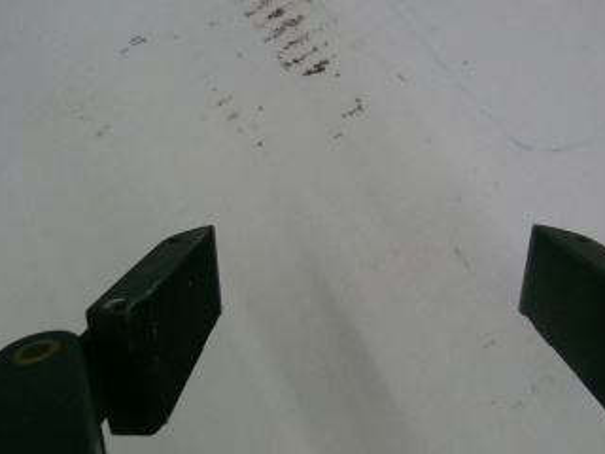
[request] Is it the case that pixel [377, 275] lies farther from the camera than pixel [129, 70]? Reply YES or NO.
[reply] NO.
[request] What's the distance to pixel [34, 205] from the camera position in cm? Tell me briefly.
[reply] The depth of pixel [34, 205] is 21.0 cm.
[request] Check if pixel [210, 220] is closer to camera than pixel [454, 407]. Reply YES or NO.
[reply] NO.
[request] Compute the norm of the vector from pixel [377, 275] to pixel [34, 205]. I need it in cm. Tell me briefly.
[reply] The actual distance between pixel [377, 275] and pixel [34, 205] is close to 17.1 cm.
